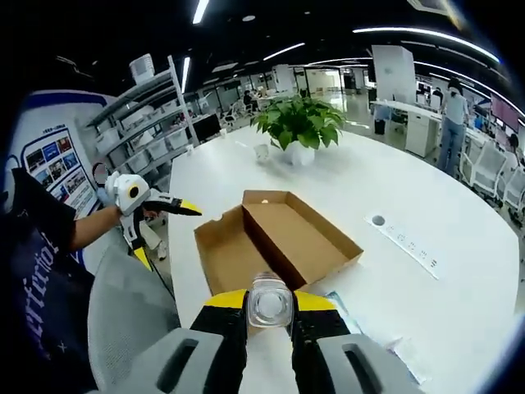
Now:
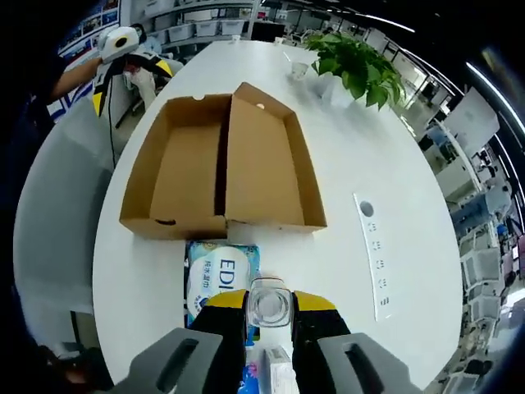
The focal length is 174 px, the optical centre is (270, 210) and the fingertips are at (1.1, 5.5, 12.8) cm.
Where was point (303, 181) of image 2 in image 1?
[328, 234]
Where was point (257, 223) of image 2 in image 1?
[325, 276]
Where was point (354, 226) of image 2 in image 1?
[379, 237]
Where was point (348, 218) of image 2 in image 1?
[371, 236]
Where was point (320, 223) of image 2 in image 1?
[358, 252]
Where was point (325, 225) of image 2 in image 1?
[362, 251]
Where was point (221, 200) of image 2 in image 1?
[294, 277]
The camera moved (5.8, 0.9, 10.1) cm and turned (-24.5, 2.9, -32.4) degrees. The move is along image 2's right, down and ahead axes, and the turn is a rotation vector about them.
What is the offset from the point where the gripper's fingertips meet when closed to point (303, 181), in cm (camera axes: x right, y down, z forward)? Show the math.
Match in image 1: (328, 234)
Lens distortion: too large to triangulate
Depth ≈ 32.2 cm
Right of the camera = (x - centre x) × depth / focal length = (303 - 270) × 32.2 / 174 = 6.1 cm
Down from the camera = (y - centre y) × depth / focal length = (181 - 210) × 32.2 / 174 = -5.4 cm
From the fingertips = (right, down, depth) - fingertips = (6.1, -5.4, 32.2) - (1.1, 5.5, 12.8) = (5.0, -10.9, 19.4) cm
Between the fingers? no
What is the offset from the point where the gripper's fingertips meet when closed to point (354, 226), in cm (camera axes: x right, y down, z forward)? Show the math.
Match in image 1: (379, 237)
Lens distortion: too large to triangulate
Depth ≈ 32.9 cm
Right of the camera ≈ 17.4 cm
Down from the camera ≈ 3.4 cm
From the fingertips = (right, down, depth) - fingertips = (17.4, 3.4, 32.9) - (1.1, 5.5, 12.8) = (16.3, -2.1, 20.1) cm
Between the fingers? no
